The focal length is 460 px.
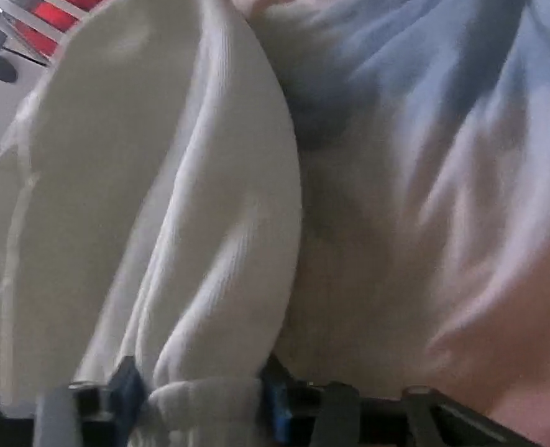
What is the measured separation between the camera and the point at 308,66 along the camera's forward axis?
267 millimetres

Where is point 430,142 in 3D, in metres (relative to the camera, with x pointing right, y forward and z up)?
(0.063, 0.178, 0.033)

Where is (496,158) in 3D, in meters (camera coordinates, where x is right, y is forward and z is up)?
(0.079, 0.149, 0.024)

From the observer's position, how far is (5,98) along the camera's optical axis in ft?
5.018

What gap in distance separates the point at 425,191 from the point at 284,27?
19.2 centimetres

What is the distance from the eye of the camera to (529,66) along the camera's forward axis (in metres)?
0.154

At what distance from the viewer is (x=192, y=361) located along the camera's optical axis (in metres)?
0.105

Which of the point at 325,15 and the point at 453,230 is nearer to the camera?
the point at 453,230

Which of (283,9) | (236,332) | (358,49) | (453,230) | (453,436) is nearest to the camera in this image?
(453,436)

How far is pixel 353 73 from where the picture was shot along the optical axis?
236 mm

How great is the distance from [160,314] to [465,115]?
13.6cm

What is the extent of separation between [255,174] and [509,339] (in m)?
0.089

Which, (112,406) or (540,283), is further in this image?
(540,283)

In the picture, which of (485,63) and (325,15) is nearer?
(485,63)

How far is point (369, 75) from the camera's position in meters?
0.226

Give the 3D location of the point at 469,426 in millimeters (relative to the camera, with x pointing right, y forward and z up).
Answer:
(38, 75, -37)

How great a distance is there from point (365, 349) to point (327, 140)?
11.0cm

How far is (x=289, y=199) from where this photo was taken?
13.2cm

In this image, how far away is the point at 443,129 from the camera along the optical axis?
175mm

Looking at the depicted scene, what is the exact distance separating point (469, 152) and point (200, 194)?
0.101 meters

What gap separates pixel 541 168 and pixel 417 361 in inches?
2.92

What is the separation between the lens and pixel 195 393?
10.0cm

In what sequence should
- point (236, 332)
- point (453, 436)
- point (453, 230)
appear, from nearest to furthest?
point (453, 436) → point (236, 332) → point (453, 230)
